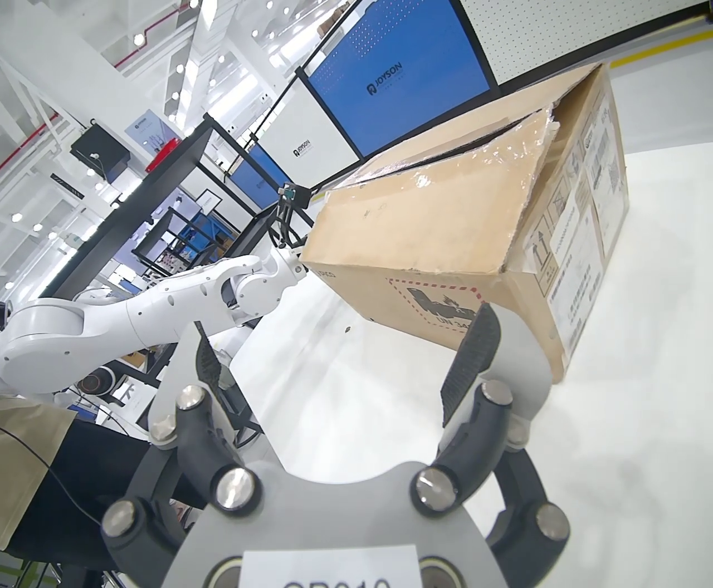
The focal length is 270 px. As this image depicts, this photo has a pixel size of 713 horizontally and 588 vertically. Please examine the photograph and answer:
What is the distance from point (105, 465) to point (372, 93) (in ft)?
9.610

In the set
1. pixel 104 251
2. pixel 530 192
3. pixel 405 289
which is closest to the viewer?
pixel 530 192

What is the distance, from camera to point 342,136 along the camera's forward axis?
9.350 feet

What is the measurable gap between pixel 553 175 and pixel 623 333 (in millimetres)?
172

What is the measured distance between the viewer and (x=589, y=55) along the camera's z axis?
142.6 centimetres

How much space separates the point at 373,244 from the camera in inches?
10.65

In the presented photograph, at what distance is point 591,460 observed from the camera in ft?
0.663

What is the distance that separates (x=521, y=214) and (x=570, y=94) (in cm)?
14.1

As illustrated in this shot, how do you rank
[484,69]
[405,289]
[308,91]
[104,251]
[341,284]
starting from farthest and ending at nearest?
[308,91] > [484,69] > [104,251] > [341,284] > [405,289]

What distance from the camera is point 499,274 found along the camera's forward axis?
0.158 metres

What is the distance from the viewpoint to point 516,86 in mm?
1787

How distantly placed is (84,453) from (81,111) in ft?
13.999

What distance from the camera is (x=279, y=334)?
66.9 cm

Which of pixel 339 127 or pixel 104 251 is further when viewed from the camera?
pixel 339 127

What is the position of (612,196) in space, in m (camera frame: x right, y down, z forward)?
(0.262, -0.099, 0.244)

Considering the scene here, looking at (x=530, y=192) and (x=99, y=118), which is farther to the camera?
(x=99, y=118)

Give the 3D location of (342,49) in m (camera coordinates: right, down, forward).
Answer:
(-0.029, -2.051, 2.113)

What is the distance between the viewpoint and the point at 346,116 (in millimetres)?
2641

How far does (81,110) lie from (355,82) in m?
3.287

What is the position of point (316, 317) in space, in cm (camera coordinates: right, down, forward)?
(-6.7, 5.1, 60.8)

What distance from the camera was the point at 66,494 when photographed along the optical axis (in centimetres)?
57.4

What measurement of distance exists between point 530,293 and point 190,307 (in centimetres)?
45.7

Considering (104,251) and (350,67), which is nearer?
(104,251)
